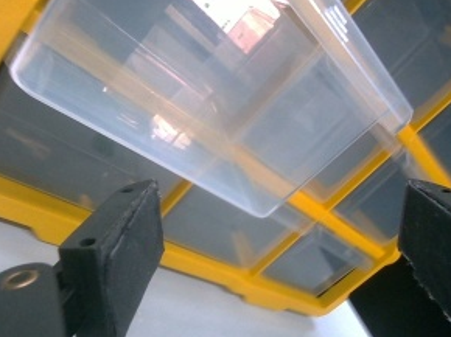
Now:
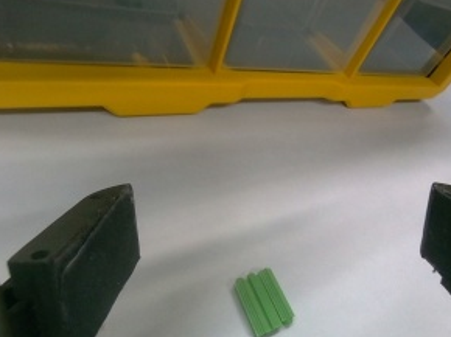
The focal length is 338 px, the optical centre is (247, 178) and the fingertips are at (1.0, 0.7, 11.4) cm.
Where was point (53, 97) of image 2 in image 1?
out of view
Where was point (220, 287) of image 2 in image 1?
out of view
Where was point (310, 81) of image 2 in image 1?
[217, 268]
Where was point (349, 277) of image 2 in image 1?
out of view
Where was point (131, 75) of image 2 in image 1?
[69, 212]
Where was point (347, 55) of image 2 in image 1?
[256, 257]
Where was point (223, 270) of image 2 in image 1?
out of view
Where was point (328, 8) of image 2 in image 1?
[251, 218]
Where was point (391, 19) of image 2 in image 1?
[296, 242]
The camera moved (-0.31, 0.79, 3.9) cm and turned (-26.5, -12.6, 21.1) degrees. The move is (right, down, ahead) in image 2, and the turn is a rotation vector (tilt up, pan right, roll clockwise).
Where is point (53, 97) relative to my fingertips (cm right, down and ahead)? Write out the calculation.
Same point in image 1: out of view, so can't triangulate
Depth ≈ 16.7 cm
Right of the camera ≈ -9.7 cm
Down from the camera ≈ -4.1 cm
Offset = (right, down, depth) − fingertips = (-9.7, -4.1, 16.7) − (1.0, 0.7, 11.4) = (-10.7, -4.8, 5.3) cm
Between the fingers? no
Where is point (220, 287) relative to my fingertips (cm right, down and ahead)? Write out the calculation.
Same point in image 1: out of view, so can't triangulate
Depth ≈ 14.7 cm
Right of the camera = (x − centre x) × depth / focal length = (220 − 247) × 14.7 / 338 = -1.2 cm
Down from the camera = (y − centre y) × depth / focal length = (287 − 178) × 14.7 / 338 = 4.7 cm
Offset = (right, down, depth) − fingertips = (-1.2, 4.7, 14.7) − (1.0, 0.7, 11.4) = (-2.2, 4.0, 3.3) cm
Between the fingers? no
